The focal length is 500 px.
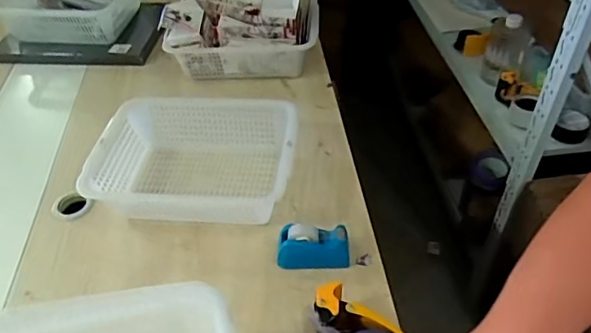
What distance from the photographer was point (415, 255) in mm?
1757

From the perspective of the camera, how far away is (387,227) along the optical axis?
181.2 centimetres

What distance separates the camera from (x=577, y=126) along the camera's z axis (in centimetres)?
125.8

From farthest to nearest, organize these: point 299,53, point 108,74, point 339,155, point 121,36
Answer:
point 121,36
point 108,74
point 299,53
point 339,155

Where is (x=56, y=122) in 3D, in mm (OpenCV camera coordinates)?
(-579, -106, 1207)

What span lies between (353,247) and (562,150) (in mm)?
676

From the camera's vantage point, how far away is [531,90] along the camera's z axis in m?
1.267

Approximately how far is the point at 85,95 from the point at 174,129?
38.0cm

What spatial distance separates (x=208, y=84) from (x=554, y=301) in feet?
3.221

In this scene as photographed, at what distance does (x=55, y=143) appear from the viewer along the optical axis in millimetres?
1193

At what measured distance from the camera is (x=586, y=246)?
1.294 ft

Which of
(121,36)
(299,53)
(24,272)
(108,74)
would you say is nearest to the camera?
(24,272)

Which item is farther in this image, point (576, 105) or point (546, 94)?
point (576, 105)

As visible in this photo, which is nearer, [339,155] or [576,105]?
[339,155]

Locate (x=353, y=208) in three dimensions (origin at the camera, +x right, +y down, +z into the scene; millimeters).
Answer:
(105, 77, 910)

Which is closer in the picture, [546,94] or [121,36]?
[546,94]

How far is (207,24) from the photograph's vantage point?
1.155 m

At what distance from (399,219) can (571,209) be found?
4.807ft

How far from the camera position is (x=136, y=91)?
4.069 feet

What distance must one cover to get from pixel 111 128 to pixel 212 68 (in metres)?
0.337

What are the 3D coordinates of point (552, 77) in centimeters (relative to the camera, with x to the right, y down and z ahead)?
(52.0, -17.9, 100.8)

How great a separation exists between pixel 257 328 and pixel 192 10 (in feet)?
2.470

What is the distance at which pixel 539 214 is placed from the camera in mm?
1226
